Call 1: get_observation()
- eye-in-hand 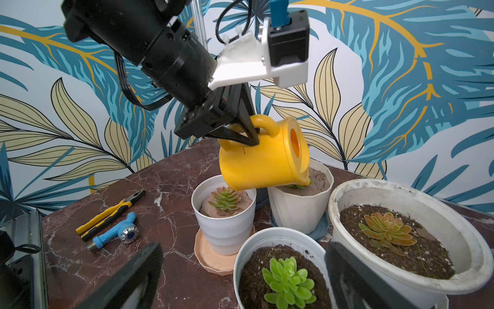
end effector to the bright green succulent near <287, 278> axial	2.4 inches.
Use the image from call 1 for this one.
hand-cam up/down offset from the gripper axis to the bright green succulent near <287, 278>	5.2 inches down.
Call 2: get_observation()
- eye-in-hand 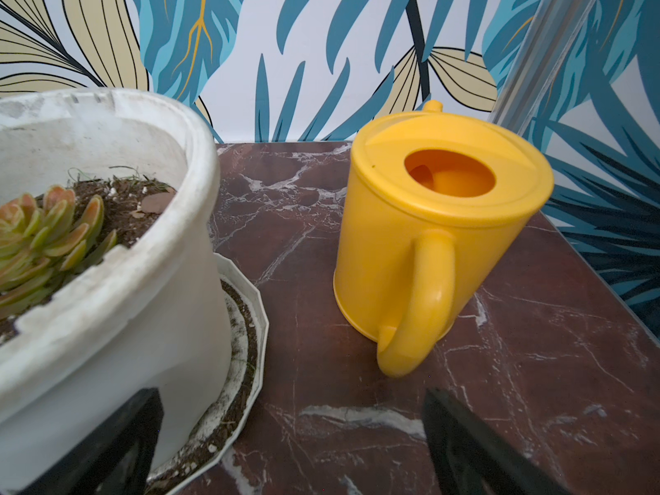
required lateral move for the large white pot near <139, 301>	Left.
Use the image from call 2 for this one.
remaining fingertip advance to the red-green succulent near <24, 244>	1.4 inches.
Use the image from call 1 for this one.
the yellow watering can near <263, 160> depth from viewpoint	9.5 inches.
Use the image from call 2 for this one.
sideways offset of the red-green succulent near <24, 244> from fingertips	4.2 inches left.
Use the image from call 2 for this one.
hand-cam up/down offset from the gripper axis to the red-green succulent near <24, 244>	1.5 inches up.
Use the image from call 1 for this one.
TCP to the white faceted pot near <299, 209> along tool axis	7.4 inches.
